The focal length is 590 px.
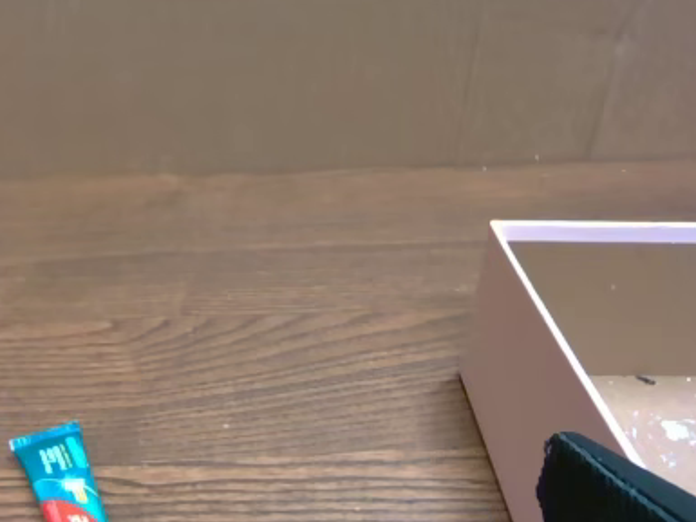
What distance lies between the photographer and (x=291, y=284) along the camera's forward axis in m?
0.432

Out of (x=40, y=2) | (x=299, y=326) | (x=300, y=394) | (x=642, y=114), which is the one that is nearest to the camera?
(x=300, y=394)

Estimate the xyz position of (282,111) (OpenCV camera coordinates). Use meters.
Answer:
(-0.065, -0.147, 0.570)

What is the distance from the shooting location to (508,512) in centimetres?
28.6

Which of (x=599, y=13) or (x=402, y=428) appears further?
(x=599, y=13)

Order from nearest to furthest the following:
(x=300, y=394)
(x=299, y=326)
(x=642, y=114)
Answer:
(x=300, y=394)
(x=299, y=326)
(x=642, y=114)

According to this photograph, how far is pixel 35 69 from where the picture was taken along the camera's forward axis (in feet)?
1.637

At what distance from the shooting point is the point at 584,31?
58.6cm

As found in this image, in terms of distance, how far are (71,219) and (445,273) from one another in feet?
1.062

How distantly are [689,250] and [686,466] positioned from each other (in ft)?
0.351

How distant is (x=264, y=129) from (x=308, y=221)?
0.122 meters

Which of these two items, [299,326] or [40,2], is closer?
[299,326]

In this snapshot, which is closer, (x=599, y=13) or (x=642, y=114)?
(x=599, y=13)

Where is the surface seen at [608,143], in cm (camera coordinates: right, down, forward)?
(26.9, -12.4, 65.8)

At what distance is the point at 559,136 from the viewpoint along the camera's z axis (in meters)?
0.642

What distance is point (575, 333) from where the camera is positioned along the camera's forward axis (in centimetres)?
35.0

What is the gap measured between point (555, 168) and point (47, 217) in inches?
19.93

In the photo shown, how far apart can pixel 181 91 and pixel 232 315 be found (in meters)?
0.257

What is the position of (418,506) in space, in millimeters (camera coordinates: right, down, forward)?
(32, 114, 284)

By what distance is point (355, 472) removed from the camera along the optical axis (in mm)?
296

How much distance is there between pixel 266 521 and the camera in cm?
26.8

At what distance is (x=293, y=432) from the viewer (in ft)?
1.029

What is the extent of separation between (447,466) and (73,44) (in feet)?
1.512
